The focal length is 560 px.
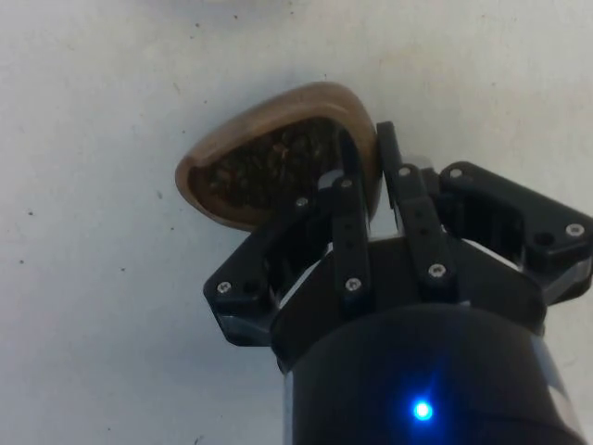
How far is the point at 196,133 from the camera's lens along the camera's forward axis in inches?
12.76

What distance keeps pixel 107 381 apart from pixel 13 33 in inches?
11.23

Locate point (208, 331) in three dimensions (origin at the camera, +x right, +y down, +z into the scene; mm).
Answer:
(-67, 74, 423)

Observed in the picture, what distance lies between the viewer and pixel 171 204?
0.356m

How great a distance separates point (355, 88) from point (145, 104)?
4.62 inches

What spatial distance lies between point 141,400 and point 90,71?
0.289 m

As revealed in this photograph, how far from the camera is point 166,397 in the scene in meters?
0.475

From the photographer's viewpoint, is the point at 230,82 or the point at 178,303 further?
the point at 178,303

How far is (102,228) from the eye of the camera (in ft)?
1.226

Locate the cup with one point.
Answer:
(269,162)

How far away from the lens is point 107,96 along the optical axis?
1.038 ft

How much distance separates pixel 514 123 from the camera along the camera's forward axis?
0.995ft

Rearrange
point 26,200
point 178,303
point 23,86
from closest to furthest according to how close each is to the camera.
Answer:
point 23,86 → point 26,200 → point 178,303

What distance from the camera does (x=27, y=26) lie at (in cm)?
29.7

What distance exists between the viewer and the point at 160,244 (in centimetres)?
37.7

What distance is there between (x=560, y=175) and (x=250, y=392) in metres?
0.284

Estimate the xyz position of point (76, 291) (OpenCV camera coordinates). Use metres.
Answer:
(-0.161, 0.043, 0.411)

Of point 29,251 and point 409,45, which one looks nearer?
point 409,45
